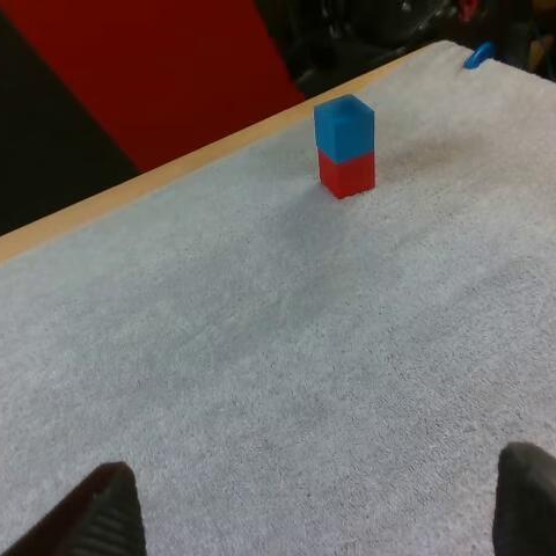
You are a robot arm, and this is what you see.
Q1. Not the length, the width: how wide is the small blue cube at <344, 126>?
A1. about 5.0 centimetres

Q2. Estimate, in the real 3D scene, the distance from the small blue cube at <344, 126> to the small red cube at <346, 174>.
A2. about 4.6 centimetres

